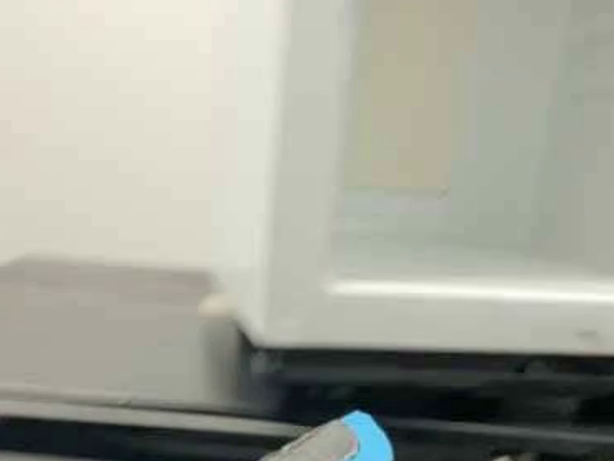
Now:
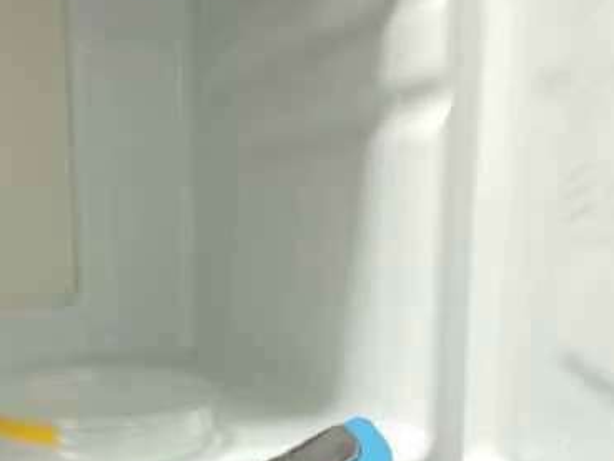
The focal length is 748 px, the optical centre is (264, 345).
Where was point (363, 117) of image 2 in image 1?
out of view
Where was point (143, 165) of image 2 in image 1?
[513, 93]
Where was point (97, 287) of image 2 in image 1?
[462, 184]
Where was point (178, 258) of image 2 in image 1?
[526, 168]
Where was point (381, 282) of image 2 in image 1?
out of view
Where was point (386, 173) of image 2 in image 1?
out of view
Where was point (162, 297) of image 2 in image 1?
[508, 196]
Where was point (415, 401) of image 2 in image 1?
out of view
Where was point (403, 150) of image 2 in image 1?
out of view
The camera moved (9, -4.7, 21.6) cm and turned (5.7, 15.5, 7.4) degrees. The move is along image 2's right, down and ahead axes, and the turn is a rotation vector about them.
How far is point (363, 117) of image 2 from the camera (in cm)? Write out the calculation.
In image 1: out of view, so can't triangulate
Depth by eye ≈ 31.4 cm
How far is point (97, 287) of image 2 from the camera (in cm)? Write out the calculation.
In image 1: (462, 184)
Lens distortion: small
Corrected for the turn = (462, 184) rotated by (-5.7, -15.5, -7.4) degrees = (238, 254)
Parallax in x = 238 − 97 = 141 px
Pixels from centre = 238 − 264 = -26 px
Depth = (focal length × move right − pixels from centre × move ahead) ÷ parallax = (748 × 9 − (-26) × 21.6) ÷ 141 = (6732 − (-561.6)) ÷ 141 = 7293.6 ÷ 141 = 51.7 cm
